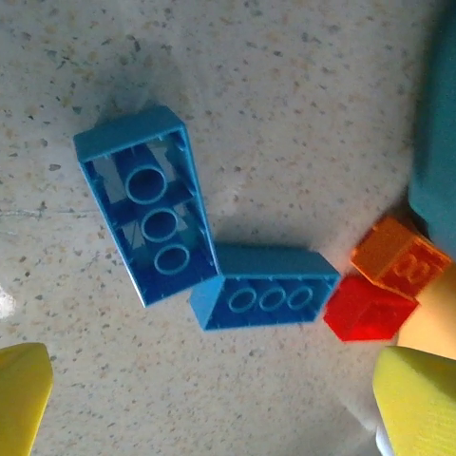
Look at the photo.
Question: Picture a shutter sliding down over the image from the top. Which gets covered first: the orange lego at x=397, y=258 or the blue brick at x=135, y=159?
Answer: the blue brick

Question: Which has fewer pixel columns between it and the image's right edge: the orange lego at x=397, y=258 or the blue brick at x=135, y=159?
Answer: the orange lego

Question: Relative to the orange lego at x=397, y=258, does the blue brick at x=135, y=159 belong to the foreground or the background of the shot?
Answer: the foreground

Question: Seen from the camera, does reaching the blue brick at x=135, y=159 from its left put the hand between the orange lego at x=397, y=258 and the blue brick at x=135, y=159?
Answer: no

